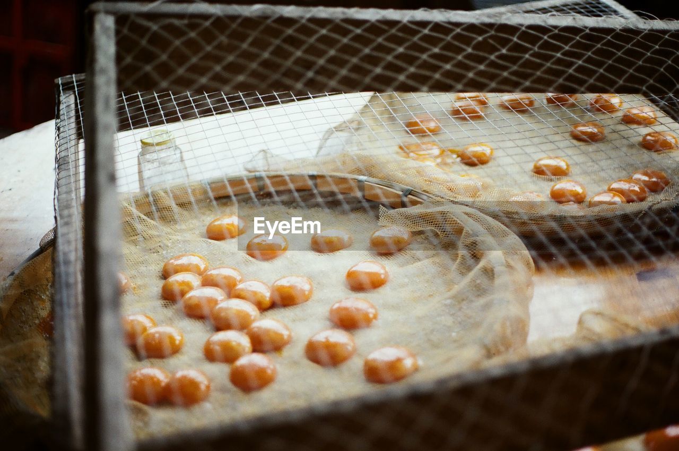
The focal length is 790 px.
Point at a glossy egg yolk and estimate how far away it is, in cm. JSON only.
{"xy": [390, 365], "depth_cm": 61.2}
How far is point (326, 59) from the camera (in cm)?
59.6
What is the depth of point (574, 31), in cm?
62.7
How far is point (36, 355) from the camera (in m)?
0.636
